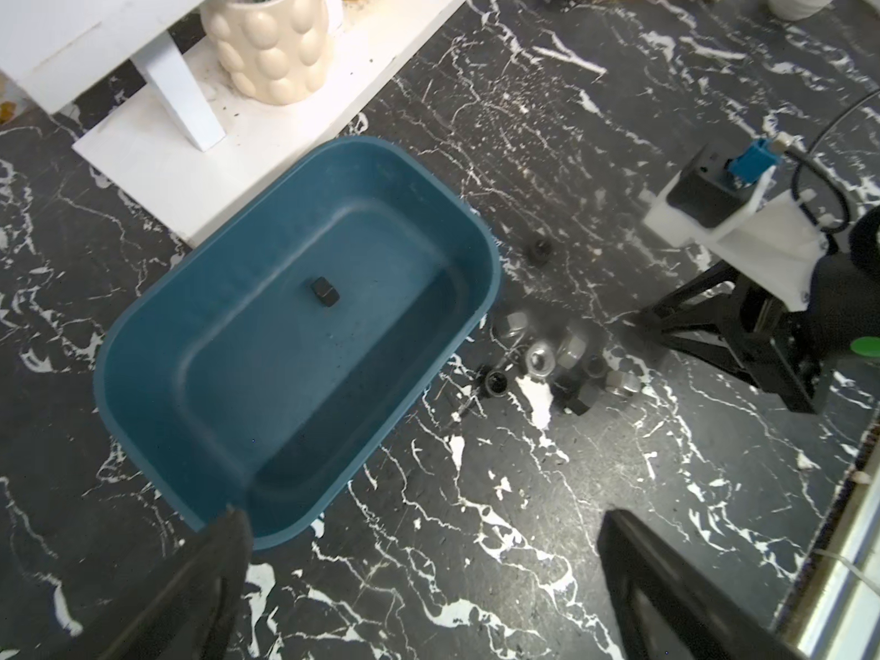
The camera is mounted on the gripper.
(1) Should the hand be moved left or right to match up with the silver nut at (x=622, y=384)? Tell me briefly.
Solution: Relative to the end effector, the silver nut at (x=622, y=384) falls on the right.
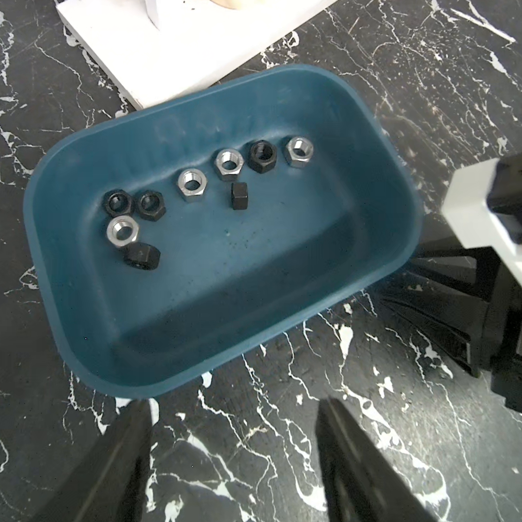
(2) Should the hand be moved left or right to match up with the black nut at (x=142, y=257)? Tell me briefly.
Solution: Relative to the end effector, the black nut at (x=142, y=257) falls on the left.
